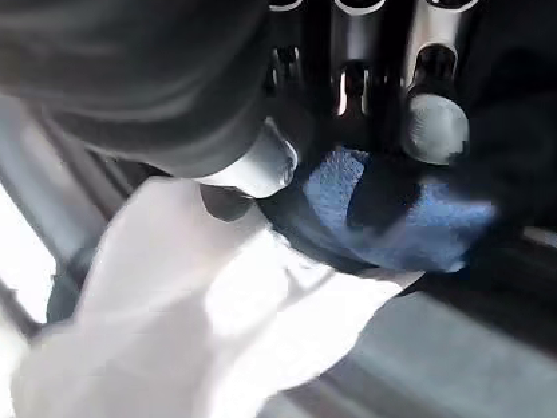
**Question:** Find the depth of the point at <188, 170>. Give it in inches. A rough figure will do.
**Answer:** 3 in

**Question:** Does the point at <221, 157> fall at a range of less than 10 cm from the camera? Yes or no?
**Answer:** Yes

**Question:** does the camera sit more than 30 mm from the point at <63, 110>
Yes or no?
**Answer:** Yes

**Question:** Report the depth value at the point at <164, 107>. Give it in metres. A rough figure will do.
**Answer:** 0.06 m

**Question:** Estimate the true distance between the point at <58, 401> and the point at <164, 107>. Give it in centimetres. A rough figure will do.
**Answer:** 13 cm

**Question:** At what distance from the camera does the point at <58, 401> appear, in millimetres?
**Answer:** 149 mm

